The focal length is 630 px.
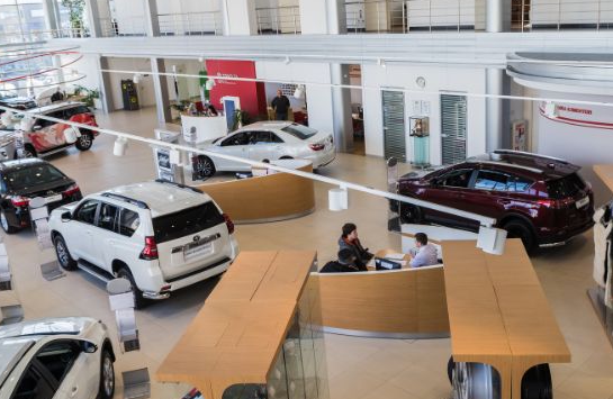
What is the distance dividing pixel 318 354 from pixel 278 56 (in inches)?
493

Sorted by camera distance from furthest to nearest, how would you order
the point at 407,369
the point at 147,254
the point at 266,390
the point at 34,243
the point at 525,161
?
1. the point at 34,243
2. the point at 525,161
3. the point at 147,254
4. the point at 407,369
5. the point at 266,390

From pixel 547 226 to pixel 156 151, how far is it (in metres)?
8.46

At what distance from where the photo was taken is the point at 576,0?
13807 mm

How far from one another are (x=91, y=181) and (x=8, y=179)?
362 centimetres

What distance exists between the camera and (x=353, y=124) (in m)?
20.8

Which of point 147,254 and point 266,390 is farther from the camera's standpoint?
point 147,254

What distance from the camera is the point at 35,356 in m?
6.08

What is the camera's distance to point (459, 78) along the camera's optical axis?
48.8 feet

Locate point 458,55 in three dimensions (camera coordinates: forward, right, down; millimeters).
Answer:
(13353, 3253, -3083)

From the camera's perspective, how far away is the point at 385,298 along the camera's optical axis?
7816 millimetres

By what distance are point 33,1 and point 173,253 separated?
95.0 ft

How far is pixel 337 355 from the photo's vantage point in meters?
7.70

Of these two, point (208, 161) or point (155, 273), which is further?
point (208, 161)

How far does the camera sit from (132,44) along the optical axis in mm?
23163

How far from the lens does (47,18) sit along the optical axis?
107 feet

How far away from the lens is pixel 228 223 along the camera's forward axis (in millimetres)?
9618

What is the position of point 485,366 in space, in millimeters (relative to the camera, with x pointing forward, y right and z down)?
(4967, 1411, 1321)

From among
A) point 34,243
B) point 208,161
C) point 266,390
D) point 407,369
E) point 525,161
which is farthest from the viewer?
point 208,161

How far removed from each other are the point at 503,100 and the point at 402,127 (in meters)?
3.43

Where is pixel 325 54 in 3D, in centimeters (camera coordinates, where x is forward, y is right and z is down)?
(1639, 50, -378)

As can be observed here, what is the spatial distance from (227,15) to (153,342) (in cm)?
1496

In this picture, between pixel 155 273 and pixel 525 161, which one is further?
pixel 525 161
